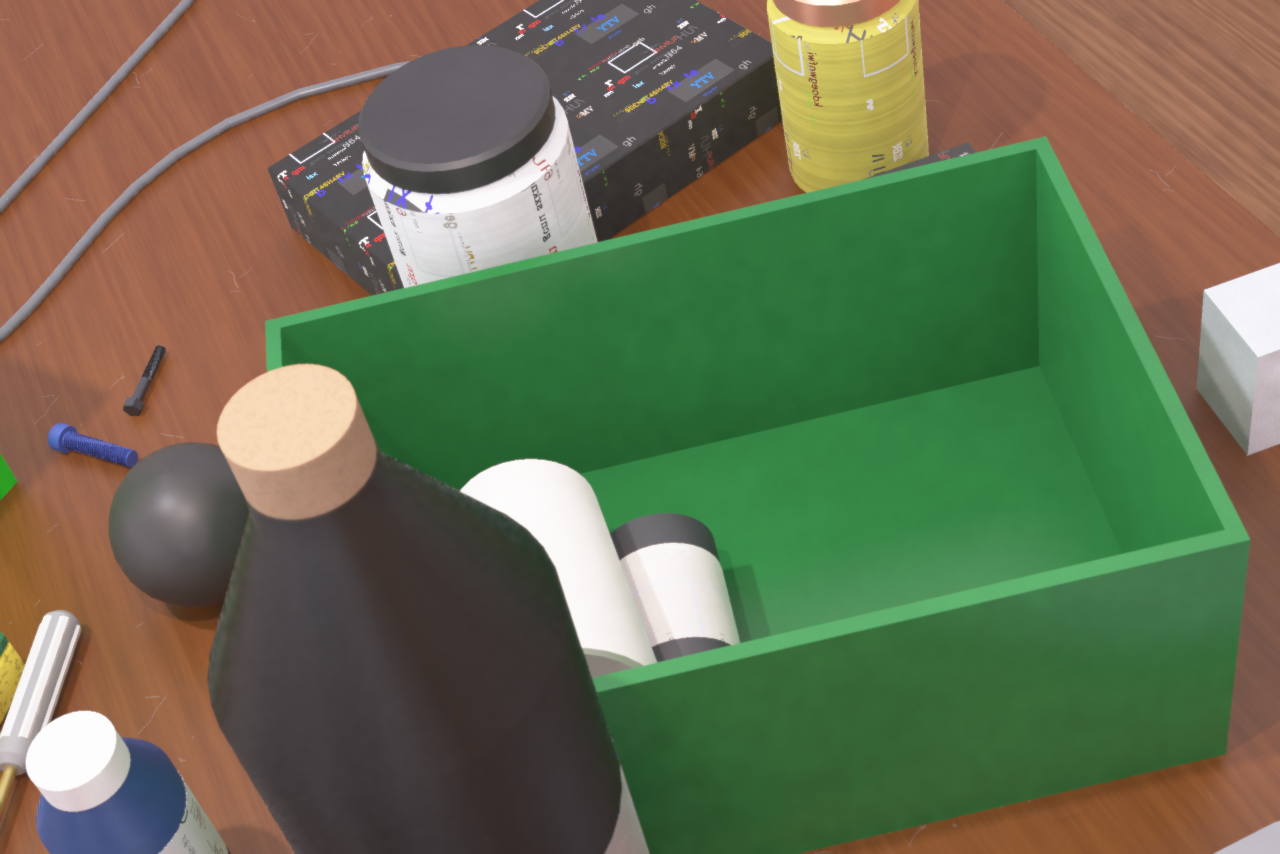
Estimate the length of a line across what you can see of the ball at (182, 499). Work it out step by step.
Actual size: about 6.3 cm
Endpoints: (154, 598), (198, 443)
Size in pixels = sqrt((198 - 154)^2 + (598 - 443)^2) = 161 px
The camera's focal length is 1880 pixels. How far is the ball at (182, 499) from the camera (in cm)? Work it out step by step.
Depth = focal length * actual size / size in pixels = 1880 * 6.3 / 161 = 73.6 cm
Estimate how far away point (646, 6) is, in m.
0.937
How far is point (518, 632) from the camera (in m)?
0.430
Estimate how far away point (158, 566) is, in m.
0.732
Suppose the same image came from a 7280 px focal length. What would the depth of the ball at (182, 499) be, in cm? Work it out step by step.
Depth = focal length * actual size / size in pixels = 7280 * 6.3 / 161 = 284.9 cm
